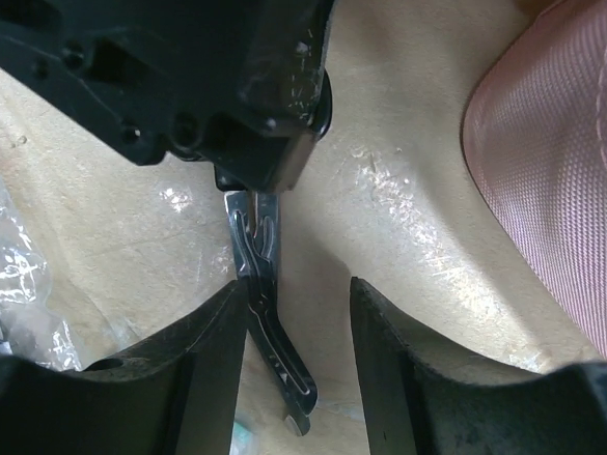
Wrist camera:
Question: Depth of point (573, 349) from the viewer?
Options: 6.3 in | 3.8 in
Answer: 6.3 in

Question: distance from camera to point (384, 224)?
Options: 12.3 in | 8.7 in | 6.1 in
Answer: 6.1 in

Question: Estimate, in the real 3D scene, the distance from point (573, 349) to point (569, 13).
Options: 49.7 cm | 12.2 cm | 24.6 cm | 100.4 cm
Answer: 12.2 cm

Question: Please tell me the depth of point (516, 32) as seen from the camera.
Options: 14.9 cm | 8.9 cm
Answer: 14.9 cm

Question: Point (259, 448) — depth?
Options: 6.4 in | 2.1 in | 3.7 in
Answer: 6.4 in

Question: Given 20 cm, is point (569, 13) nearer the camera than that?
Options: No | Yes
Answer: Yes

